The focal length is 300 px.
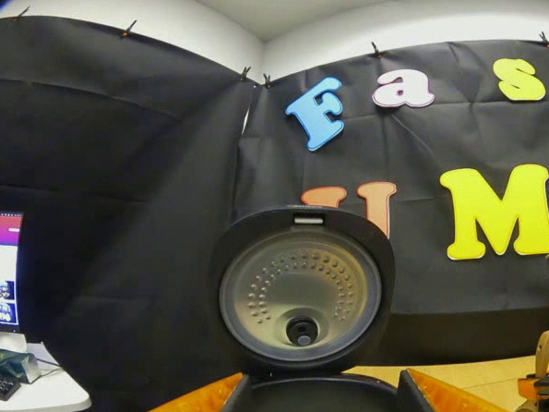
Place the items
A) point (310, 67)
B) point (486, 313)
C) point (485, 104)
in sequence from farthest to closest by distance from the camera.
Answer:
1. point (310, 67)
2. point (485, 104)
3. point (486, 313)

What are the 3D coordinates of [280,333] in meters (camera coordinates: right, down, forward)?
(0.003, 0.174, 0.324)

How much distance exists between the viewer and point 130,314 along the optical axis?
0.77 m

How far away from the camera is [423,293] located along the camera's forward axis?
666 mm

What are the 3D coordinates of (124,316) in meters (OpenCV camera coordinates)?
(-0.480, 0.350, 0.758)

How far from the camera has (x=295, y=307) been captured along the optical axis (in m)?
0.33

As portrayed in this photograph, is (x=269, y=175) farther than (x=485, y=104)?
Yes

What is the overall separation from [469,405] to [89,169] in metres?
0.97

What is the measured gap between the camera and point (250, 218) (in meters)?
0.29

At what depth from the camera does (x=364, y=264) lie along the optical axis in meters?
0.31

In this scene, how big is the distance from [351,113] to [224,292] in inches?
34.83

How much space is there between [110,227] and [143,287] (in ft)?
0.76

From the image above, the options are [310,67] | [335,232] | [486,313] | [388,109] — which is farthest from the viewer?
[310,67]

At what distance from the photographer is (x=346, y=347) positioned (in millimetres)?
319

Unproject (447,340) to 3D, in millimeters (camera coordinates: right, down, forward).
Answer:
(450, 392, 592)

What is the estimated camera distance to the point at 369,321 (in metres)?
0.32

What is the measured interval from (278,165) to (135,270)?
638mm

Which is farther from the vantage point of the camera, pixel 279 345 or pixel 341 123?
pixel 341 123

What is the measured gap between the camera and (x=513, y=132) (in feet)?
2.02

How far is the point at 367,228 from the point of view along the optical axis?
291mm

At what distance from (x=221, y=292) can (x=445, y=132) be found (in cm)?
80.7

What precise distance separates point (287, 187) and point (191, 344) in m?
0.69
